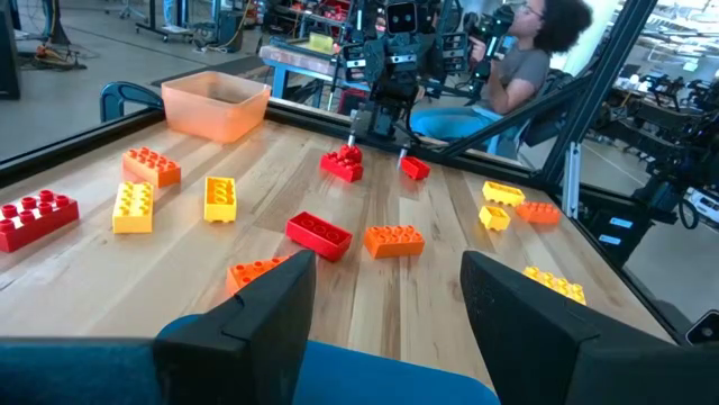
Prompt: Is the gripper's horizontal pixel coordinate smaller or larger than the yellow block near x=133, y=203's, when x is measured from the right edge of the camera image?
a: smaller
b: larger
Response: a

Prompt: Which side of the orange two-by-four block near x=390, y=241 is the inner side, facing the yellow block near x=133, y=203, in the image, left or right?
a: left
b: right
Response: a

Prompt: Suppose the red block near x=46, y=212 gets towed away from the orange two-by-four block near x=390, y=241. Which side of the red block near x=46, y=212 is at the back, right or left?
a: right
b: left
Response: a

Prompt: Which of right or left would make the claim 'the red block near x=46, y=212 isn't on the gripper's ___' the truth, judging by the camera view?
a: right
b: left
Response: a

